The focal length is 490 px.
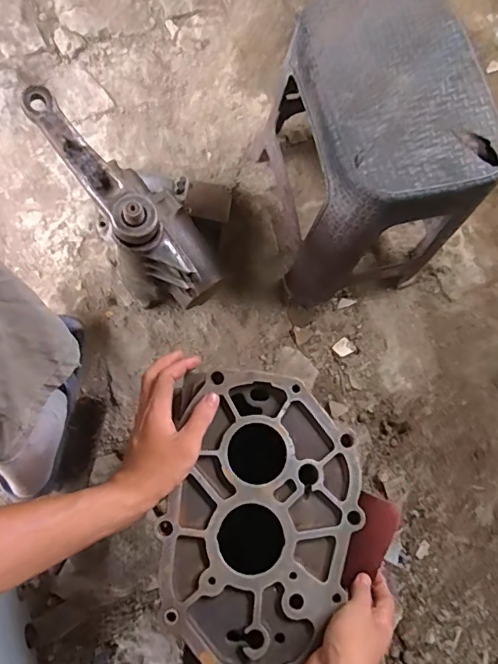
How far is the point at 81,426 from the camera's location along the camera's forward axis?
2.096ft

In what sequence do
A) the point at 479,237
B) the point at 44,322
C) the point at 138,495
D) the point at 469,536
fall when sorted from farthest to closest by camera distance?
the point at 479,237 → the point at 469,536 → the point at 44,322 → the point at 138,495

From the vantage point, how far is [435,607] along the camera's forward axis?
2.248 ft

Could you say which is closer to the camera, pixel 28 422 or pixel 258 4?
pixel 28 422

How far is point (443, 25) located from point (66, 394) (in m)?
0.642

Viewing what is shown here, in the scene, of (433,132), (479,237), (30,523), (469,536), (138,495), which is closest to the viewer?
(30,523)

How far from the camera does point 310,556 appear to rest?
45.8 cm

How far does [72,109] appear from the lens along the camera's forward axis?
82.3cm

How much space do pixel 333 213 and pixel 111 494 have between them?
396 millimetres

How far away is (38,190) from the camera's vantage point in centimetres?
78.0

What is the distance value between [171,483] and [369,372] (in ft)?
1.396

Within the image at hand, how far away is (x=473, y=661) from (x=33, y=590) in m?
0.590

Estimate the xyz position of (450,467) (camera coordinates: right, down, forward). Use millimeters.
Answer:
(298, 201, 734)

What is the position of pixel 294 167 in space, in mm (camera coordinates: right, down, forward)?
(77, -282, 834)

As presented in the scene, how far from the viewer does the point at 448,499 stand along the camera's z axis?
2.374ft

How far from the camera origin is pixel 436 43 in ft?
1.850

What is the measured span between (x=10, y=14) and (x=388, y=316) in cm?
84.0

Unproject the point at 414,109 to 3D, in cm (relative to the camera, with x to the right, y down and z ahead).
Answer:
(18.5, -24.8, 54.8)

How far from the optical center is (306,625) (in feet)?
1.454

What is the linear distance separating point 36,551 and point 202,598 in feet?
0.515

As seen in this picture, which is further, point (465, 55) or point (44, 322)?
point (465, 55)

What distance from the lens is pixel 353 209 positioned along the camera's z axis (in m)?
0.556
